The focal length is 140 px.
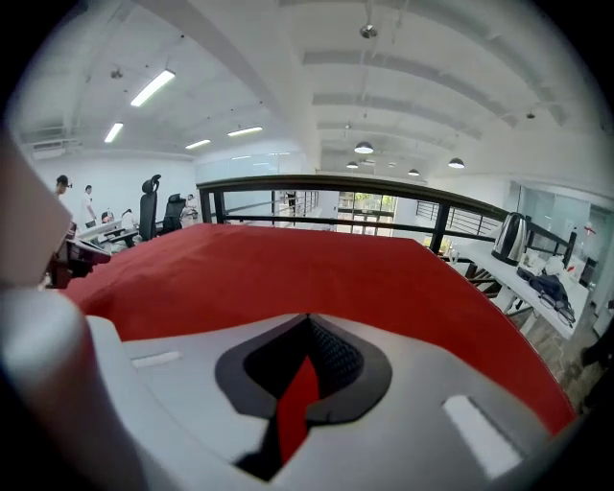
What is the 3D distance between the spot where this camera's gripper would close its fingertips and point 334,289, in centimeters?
19.4

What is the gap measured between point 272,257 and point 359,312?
27.4 cm

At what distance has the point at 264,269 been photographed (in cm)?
34.5

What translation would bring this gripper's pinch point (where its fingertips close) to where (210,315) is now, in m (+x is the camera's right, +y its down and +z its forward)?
(-0.153, 0.063, 0.093)

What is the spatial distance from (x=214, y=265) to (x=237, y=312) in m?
0.200

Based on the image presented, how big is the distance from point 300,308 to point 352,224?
66.9cm

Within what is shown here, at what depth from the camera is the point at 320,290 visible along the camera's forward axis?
0.930 ft

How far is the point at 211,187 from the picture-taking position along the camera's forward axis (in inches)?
32.01

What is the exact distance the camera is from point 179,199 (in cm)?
228.8

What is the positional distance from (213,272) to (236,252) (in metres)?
0.121

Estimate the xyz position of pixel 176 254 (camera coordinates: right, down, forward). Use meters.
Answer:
(-0.445, 0.032, 0.392)

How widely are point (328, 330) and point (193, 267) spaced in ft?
1.335

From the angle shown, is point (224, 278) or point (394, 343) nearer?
point (394, 343)

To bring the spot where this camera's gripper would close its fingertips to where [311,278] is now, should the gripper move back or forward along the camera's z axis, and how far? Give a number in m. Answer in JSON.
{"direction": "forward", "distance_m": 0.215}

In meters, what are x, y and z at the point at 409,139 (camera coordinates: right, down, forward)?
(3.692, -3.863, 3.960)

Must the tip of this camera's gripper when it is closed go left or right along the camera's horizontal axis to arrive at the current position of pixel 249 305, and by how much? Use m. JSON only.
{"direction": "left", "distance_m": 0.094}

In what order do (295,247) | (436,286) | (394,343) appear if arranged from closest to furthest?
1. (394,343)
2. (436,286)
3. (295,247)

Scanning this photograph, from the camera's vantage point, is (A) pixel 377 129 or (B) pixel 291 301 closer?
(B) pixel 291 301

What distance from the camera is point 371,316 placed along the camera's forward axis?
0.215 metres

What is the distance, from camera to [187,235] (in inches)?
22.85

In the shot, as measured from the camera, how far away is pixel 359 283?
30.6cm

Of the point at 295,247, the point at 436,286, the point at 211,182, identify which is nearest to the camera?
the point at 436,286

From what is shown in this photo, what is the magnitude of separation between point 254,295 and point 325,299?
133 mm

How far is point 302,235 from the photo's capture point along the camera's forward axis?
24.21 inches

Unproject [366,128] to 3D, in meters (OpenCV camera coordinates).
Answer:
(2.065, -4.075, 4.076)

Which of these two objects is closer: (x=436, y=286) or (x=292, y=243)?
(x=436, y=286)

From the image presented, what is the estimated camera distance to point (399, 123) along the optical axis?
3.331 meters
